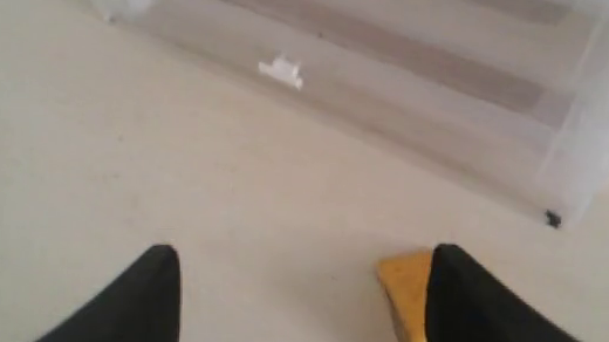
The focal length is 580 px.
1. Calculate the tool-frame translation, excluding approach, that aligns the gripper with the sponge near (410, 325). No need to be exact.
0.05 meters right; 0.10 meters down.
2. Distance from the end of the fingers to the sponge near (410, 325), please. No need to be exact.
0.15 meters.
